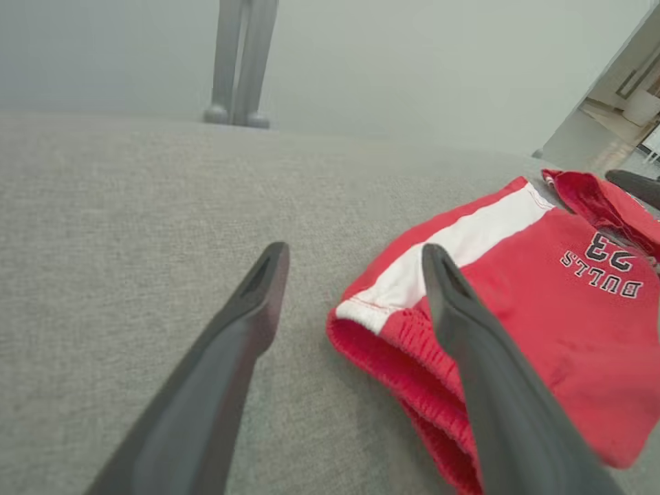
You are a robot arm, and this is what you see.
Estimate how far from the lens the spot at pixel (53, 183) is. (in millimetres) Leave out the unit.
189

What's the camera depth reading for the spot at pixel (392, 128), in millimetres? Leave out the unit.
746

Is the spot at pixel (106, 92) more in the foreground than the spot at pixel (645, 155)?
yes

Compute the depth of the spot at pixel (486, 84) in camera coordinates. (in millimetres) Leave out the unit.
750

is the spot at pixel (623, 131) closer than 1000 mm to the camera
no

